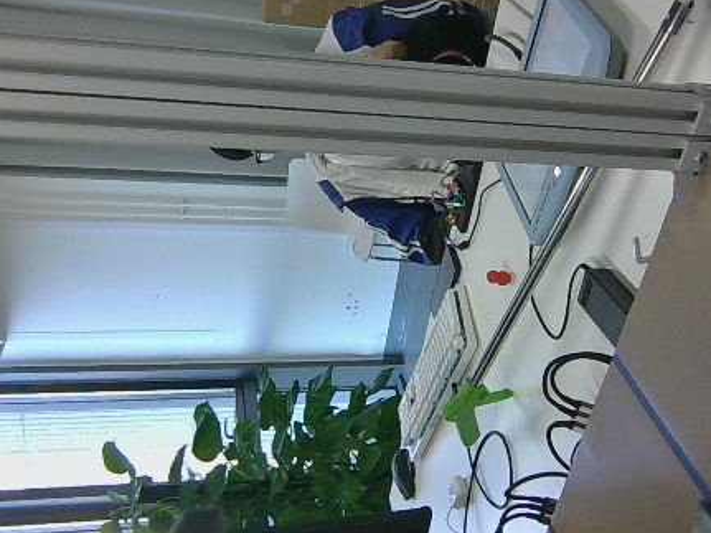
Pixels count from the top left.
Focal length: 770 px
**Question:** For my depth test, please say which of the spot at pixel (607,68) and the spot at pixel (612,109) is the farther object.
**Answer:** Of the pair the spot at pixel (607,68) and the spot at pixel (612,109), the one farther out is the spot at pixel (607,68).

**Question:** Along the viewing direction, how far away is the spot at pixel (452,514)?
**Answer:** The spot at pixel (452,514) lies at roughly 138 cm from the camera.

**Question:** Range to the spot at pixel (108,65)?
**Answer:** The depth of the spot at pixel (108,65) is 47 cm.

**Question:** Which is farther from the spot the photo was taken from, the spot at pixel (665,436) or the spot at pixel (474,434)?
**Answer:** Between the spot at pixel (665,436) and the spot at pixel (474,434), the greater distance from the camera belongs to the spot at pixel (474,434).

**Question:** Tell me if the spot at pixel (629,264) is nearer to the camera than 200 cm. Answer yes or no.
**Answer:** Yes

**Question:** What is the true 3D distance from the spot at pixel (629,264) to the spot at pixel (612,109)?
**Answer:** The actual distance between the spot at pixel (629,264) and the spot at pixel (612,109) is close to 32 cm.

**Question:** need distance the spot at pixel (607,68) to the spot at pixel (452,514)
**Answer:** Going straight from the spot at pixel (607,68) to the spot at pixel (452,514) covers 88 cm.

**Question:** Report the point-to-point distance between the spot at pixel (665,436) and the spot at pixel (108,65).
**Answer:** Taking depth into account, the spot at pixel (665,436) and the spot at pixel (108,65) are 52 cm apart.

